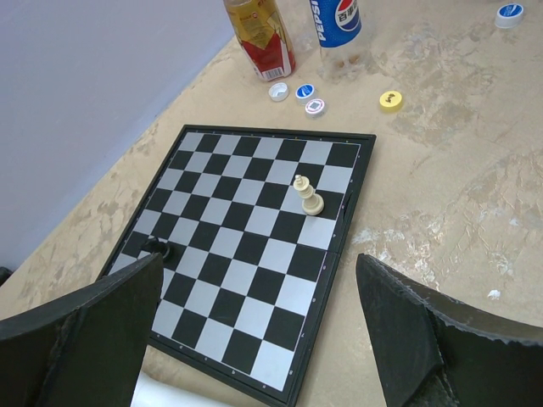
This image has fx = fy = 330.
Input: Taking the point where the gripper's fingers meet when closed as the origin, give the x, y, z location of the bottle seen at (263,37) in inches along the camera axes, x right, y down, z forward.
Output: (-0.5, -10.9, 13.5)
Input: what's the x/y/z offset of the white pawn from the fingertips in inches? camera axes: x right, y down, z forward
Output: (1.8, -1.1, 8.6)
